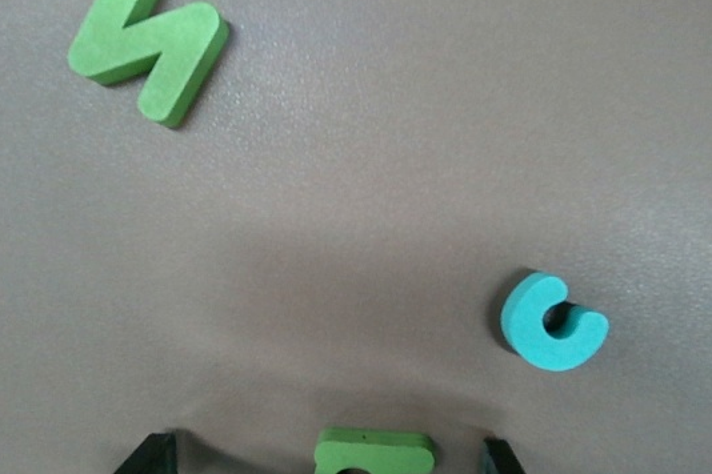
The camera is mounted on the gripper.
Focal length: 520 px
(1) which direction should the robot hand go, and how much, to face the small green letter located at [362, 462] straight on
Solution: 0.4 inches to the right, 0.5 inches up
(2) please estimate depth for the small green letter located at [362, 462]
Solution: 5.5 inches
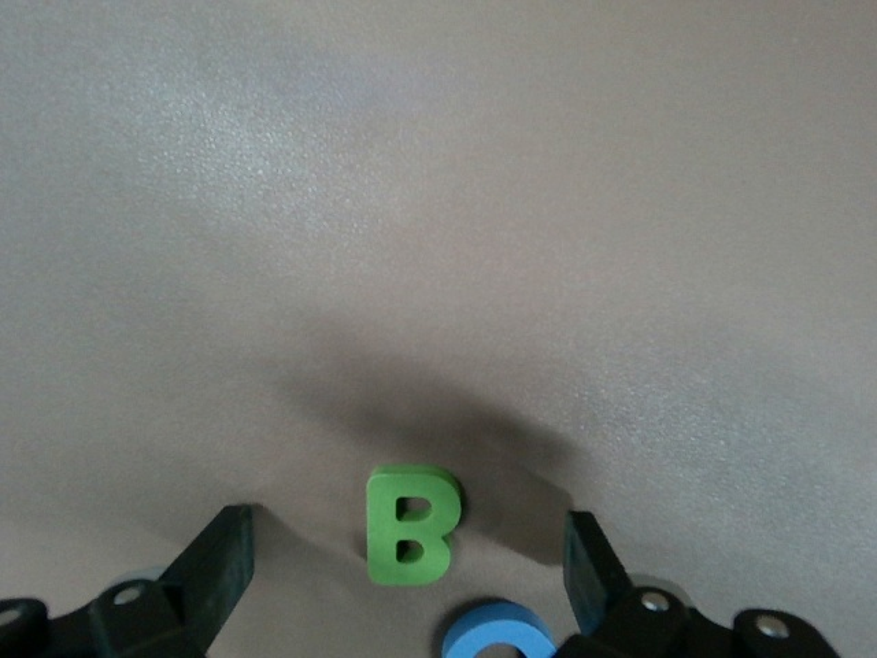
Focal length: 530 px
(3) please estimate depth for the small green letter
Solution: 5.7 inches
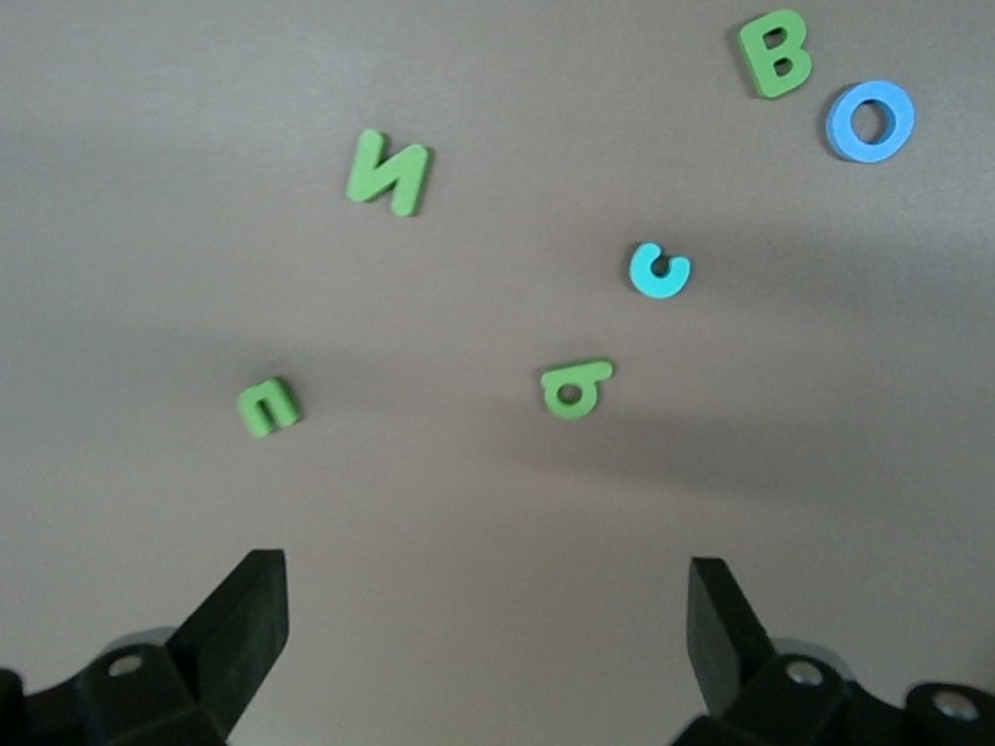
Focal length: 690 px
(4) please estimate depth for the small green letter located at [791, 57]
Solution: 10.9 inches
